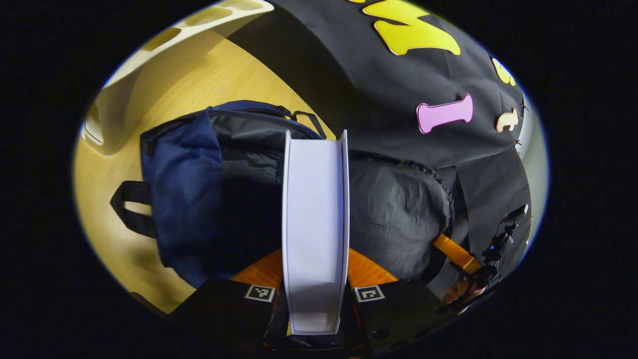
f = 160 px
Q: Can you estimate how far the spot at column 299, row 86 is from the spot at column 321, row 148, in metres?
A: 0.428 metres.
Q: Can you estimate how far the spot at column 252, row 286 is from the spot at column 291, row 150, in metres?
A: 0.102 metres.
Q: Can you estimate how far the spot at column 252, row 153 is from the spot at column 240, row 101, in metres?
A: 0.118 metres.
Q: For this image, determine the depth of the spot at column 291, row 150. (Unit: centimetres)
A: 10.6 centimetres.
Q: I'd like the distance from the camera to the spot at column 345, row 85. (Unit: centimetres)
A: 38.3 centimetres.
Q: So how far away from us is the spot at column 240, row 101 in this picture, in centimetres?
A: 21.8 centimetres.
